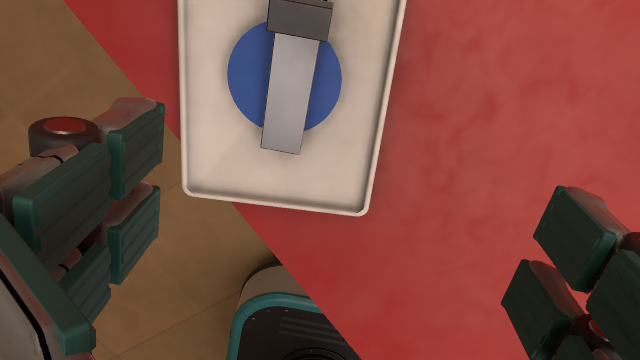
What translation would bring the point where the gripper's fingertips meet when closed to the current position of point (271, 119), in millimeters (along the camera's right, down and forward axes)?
(-39, -47, 136)

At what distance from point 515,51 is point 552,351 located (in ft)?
0.652

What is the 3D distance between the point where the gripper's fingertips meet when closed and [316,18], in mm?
136

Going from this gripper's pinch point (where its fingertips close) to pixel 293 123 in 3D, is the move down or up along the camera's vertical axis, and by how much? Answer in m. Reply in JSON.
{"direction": "up", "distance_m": 0.045}

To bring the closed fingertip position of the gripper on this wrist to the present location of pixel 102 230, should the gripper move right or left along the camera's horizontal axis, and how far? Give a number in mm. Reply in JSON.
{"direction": "left", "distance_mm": 68}

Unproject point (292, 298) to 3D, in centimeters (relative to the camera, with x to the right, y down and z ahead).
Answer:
(-6.5, 27.9, 108.2)

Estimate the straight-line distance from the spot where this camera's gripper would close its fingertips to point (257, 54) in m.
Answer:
0.159

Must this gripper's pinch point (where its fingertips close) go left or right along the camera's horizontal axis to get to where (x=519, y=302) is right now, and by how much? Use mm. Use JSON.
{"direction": "right", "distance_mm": 55}

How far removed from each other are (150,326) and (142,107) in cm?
143.6

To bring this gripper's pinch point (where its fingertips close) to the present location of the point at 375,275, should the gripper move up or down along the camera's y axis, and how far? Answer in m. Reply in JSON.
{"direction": "down", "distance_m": 0.064}

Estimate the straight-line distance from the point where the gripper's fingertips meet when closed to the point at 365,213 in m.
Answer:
0.186

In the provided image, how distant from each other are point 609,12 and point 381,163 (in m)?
0.159

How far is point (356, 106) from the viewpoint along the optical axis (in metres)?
0.293

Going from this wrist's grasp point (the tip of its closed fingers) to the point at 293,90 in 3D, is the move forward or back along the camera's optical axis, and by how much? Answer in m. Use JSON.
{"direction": "forward", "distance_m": 0.125}

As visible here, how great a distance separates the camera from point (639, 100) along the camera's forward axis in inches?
11.31

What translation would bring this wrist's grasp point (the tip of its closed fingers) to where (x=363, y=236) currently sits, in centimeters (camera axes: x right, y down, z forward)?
(2.3, 3.2, 19.2)

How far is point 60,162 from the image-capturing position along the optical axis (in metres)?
0.094

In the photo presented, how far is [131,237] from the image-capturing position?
13.0cm

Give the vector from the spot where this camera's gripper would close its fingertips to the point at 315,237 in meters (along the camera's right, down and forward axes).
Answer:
(-0.012, 0.033, 0.195)

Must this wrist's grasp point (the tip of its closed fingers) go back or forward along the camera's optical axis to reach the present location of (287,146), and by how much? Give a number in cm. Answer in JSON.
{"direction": "forward", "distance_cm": 14.5}
